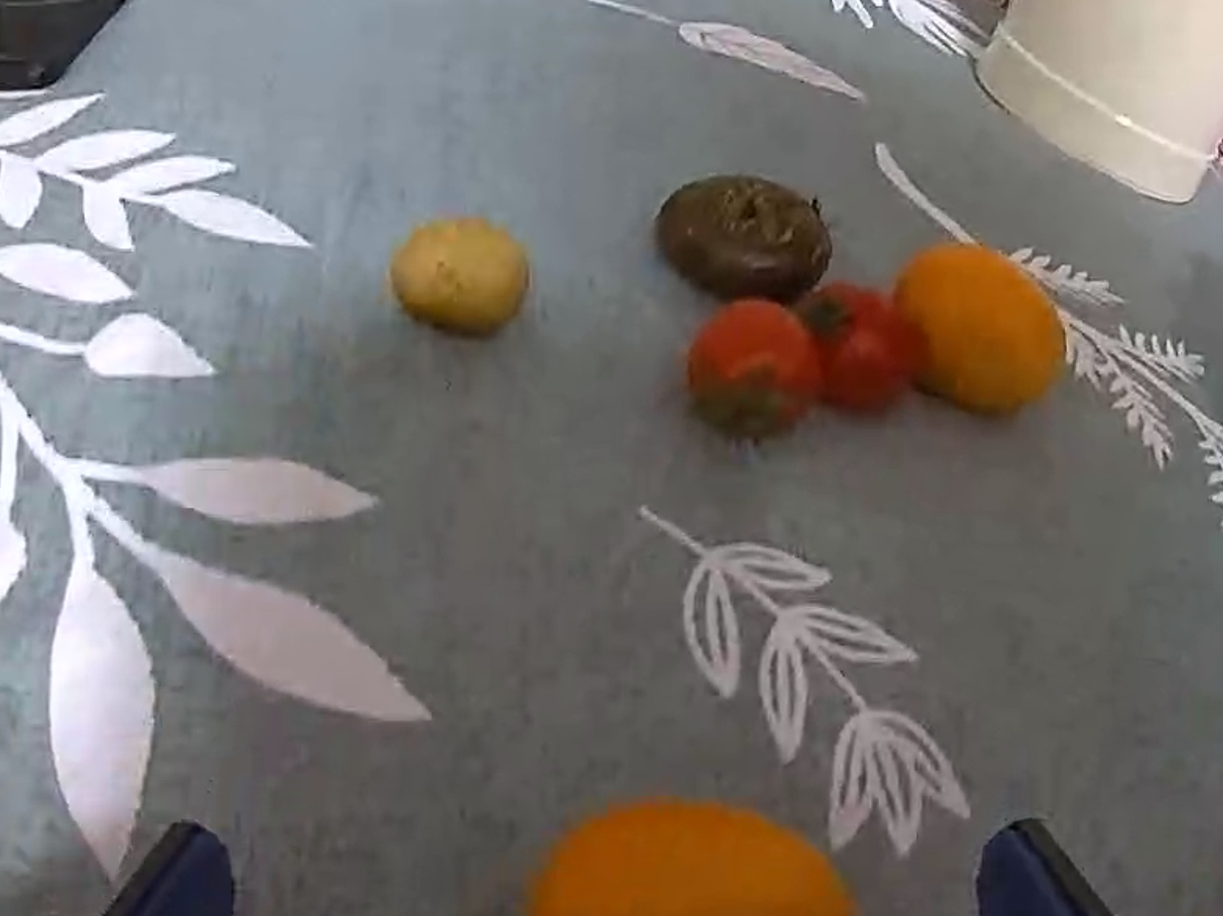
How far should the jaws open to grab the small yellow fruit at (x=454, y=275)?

3 centimeters

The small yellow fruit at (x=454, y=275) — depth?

19 centimeters

